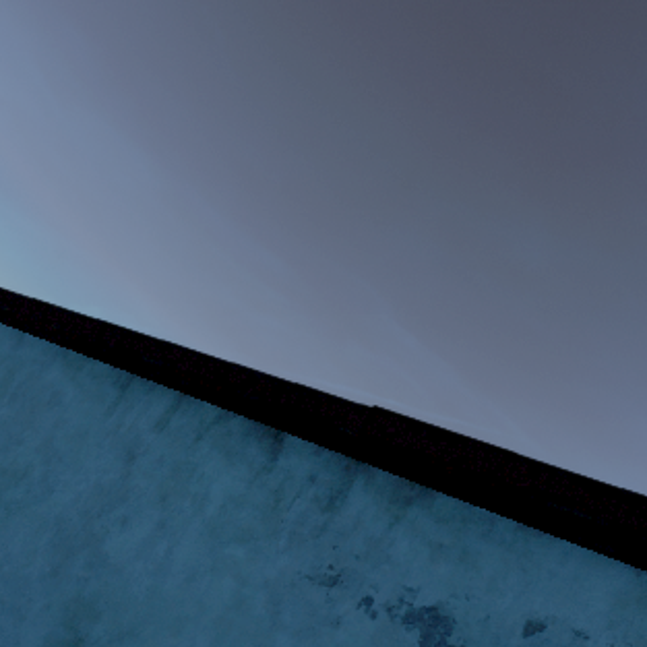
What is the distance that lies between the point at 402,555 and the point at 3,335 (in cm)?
362

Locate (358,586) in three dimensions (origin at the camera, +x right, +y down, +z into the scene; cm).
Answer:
(15, 118, 287)

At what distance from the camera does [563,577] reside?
267 cm

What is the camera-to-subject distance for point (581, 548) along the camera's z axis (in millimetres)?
2727

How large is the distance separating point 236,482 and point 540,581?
4.99 feet

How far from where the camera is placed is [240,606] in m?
2.96

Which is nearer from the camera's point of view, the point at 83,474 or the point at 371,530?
the point at 371,530

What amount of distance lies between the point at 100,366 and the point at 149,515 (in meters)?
1.30

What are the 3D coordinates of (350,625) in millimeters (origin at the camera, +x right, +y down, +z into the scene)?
(107, 1313, 2772)

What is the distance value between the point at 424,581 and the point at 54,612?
194 cm

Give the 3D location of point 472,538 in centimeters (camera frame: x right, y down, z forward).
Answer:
(63, 94, 287)

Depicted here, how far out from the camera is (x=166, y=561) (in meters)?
3.23

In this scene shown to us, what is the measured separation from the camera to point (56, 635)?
123 inches

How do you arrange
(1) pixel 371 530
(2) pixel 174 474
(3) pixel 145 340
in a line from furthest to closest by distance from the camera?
(3) pixel 145 340 → (2) pixel 174 474 → (1) pixel 371 530

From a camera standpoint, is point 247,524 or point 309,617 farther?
point 247,524

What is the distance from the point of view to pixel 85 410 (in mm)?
4111

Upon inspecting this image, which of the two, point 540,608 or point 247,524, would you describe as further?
point 247,524

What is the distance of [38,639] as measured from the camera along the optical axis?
3147mm

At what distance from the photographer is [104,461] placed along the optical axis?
3.78 meters

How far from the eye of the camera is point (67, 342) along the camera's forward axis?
4528mm

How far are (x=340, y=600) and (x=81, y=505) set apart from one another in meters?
1.68

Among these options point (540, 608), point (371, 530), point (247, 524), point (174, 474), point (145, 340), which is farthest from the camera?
point (145, 340)

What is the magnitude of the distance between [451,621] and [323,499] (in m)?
0.82
